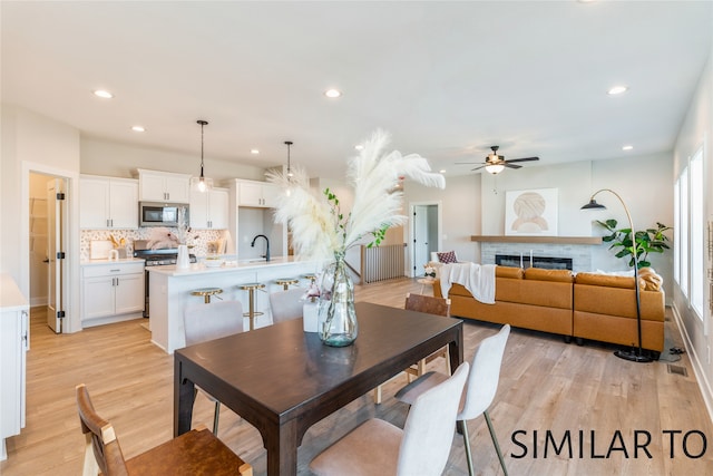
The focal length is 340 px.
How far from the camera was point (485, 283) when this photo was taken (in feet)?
14.6

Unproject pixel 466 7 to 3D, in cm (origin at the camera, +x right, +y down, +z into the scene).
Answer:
(66, -139, 204)

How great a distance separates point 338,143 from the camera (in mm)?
5133

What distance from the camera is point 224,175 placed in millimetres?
6660

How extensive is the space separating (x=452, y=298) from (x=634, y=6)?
11.7 ft

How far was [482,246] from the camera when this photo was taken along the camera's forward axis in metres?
7.98

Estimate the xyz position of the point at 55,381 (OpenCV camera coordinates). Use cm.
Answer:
(-265, 126, 297)

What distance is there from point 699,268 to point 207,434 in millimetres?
4481

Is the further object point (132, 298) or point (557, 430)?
point (132, 298)

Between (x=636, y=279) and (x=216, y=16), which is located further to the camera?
(x=636, y=279)

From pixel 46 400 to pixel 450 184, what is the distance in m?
8.03

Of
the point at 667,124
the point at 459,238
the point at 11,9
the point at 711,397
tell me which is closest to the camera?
the point at 11,9

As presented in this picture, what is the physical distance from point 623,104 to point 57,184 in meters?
6.98

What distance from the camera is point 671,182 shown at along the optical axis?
19.6 ft

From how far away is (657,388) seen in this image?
2846mm

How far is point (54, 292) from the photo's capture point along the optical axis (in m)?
4.61

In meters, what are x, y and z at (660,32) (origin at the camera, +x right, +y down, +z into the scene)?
(2.08, -1.41, 2.33)

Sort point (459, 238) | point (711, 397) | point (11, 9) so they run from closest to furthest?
1. point (11, 9)
2. point (711, 397)
3. point (459, 238)

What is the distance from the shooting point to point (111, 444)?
3.06 feet

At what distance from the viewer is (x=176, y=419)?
161 cm

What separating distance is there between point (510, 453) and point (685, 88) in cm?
366

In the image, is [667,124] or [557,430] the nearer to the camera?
[557,430]

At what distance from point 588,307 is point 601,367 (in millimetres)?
735
